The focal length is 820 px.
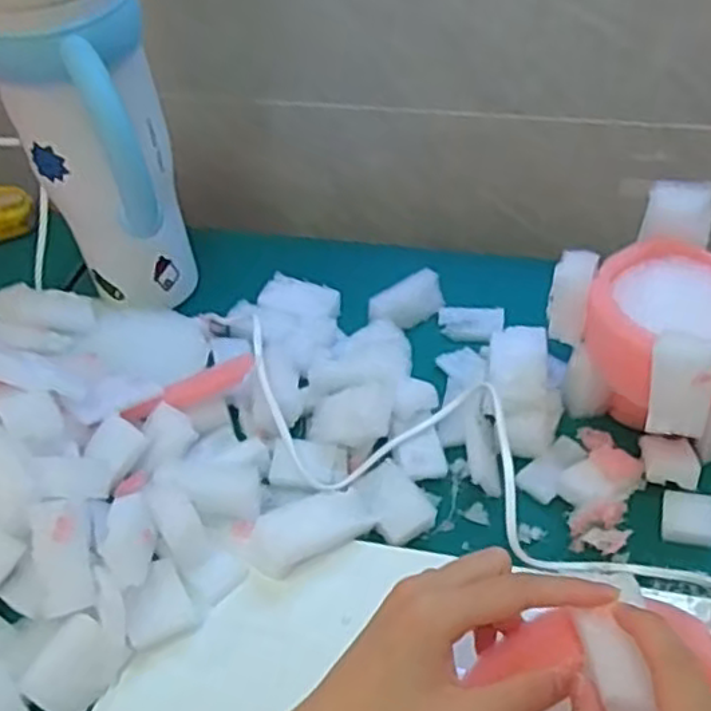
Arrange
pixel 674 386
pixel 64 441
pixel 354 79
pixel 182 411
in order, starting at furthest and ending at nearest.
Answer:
pixel 354 79, pixel 182 411, pixel 64 441, pixel 674 386

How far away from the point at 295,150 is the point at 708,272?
1.408 ft

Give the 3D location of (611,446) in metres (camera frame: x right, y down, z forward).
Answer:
(0.157, 0.057, 0.493)

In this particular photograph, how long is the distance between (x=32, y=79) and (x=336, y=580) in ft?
1.13

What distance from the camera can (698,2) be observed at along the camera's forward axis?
0.63m

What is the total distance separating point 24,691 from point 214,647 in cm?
9.6

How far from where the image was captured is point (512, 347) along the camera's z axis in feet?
1.82

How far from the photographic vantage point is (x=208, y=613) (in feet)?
1.43

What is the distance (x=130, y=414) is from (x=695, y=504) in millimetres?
342

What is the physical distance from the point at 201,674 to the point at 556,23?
1.776ft

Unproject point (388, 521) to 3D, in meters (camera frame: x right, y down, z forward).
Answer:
(0.019, 0.097, 0.465)

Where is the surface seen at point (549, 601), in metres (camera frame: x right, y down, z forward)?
(0.074, 0.094, 0.300)

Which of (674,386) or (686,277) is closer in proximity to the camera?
(674,386)

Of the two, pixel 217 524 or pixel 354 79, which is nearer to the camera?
pixel 217 524

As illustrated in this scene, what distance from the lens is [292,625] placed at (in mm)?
444

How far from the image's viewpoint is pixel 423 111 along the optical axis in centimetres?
74.8

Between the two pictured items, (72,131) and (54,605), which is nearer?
(54,605)

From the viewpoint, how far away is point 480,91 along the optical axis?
2.368ft

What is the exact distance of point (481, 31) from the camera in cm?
69.0

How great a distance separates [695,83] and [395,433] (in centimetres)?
38.0

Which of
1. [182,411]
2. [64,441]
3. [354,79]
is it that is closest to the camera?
[64,441]

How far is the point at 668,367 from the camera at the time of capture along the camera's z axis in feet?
1.36

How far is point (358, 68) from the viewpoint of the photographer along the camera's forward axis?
743 millimetres
